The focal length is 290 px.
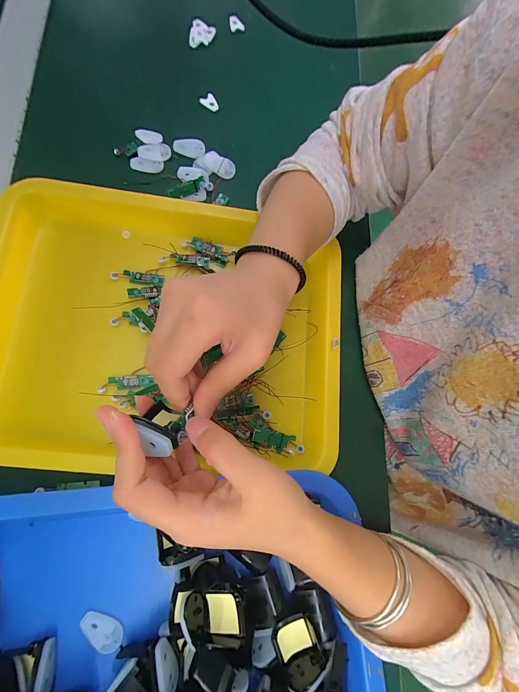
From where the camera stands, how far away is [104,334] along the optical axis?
27.6cm

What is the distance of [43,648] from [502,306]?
0.400 metres

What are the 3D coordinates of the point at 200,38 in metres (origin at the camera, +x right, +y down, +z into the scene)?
(-0.083, -0.395, 0.422)

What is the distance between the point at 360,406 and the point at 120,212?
31.5 cm

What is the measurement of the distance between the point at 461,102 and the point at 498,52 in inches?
0.84

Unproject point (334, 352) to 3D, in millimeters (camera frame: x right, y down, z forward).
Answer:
(68, 10, 283)

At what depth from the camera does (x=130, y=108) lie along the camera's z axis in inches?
15.29

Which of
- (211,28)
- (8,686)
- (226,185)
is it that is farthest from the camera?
(211,28)

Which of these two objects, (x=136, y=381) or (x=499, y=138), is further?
(x=136, y=381)

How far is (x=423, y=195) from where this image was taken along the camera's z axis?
0.237 m

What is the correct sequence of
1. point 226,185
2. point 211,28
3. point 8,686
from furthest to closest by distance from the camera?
point 211,28
point 226,185
point 8,686

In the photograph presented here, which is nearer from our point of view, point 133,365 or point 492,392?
point 492,392

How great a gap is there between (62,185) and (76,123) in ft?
0.529

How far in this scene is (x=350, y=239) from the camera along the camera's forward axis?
35.1 cm

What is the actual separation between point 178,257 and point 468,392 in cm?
27.6

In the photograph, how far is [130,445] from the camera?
0.447 ft

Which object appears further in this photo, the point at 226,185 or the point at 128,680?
the point at 226,185

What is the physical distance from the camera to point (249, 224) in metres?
0.315

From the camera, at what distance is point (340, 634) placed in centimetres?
21.8

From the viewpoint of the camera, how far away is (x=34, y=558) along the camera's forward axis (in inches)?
8.29

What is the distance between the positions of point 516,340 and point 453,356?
0.136ft

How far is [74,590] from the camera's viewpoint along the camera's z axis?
210 mm

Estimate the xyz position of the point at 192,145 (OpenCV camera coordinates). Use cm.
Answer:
(-8.2, -22.8, 36.2)
